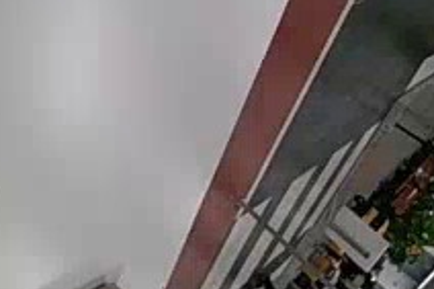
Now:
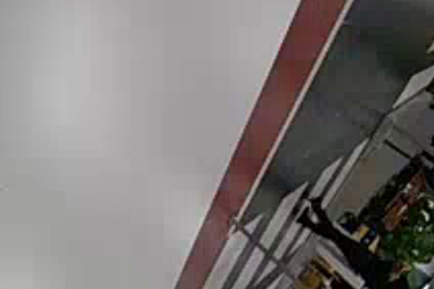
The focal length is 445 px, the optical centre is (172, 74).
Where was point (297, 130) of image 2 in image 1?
[307, 112]
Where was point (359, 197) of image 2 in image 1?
[369, 181]
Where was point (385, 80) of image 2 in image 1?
[397, 63]
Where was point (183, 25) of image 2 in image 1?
out of view
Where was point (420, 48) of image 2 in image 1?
out of view
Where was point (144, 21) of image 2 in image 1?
out of view
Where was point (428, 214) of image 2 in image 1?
out of view
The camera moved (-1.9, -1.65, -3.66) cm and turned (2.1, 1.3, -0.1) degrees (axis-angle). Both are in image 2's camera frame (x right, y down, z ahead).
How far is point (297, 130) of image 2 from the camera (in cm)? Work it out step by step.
In image 1: (307, 112)
Lens distortion: small
Corrected for the turn = (307, 112) rotated by (-2.1, -1.3, 0.1) degrees = (296, 128)
Parallax in y = 128 - 130 = -2 px, too small to triangulate
Estimated depth: about 356.9 cm
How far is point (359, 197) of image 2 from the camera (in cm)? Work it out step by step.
In image 1: (369, 181)
Lens distortion: small
Corrected for the turn = (369, 181) rotated by (-2.1, -1.3, 0.1) degrees = (359, 198)
Parallax in y = 198 - 197 = 1 px, too small to triangulate
Estimated depth: about 796.2 cm
